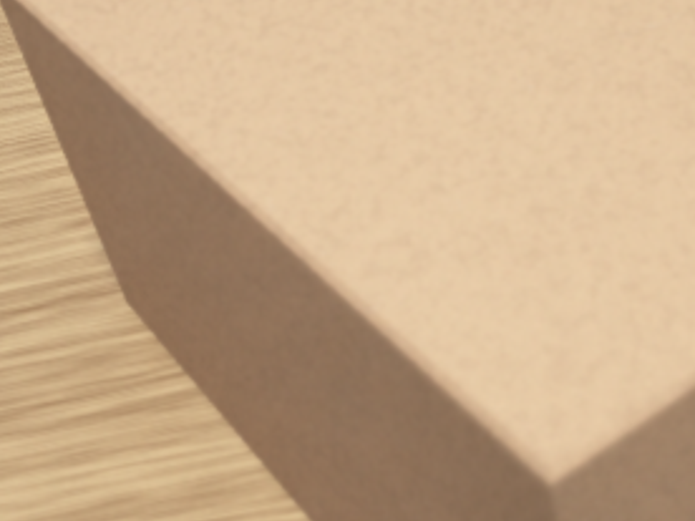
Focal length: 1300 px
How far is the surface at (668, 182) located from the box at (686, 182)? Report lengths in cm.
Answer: 0.2 centimetres
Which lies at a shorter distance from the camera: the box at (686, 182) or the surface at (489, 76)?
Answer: the box at (686, 182)
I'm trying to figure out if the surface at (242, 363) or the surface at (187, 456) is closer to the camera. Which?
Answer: the surface at (242, 363)
